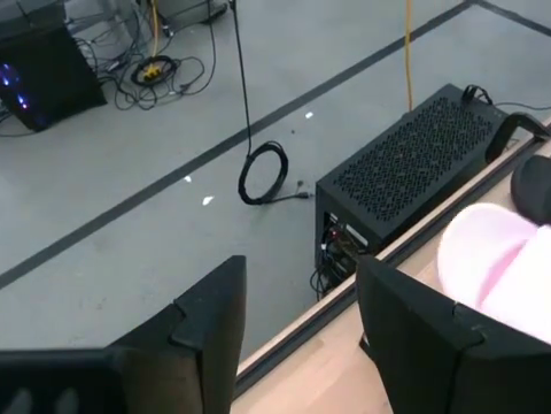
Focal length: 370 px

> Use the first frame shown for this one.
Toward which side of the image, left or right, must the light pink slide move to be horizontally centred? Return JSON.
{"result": "left"}
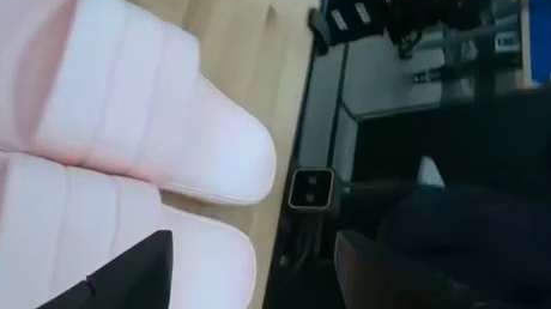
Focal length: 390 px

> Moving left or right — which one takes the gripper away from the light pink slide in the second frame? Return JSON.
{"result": "right"}
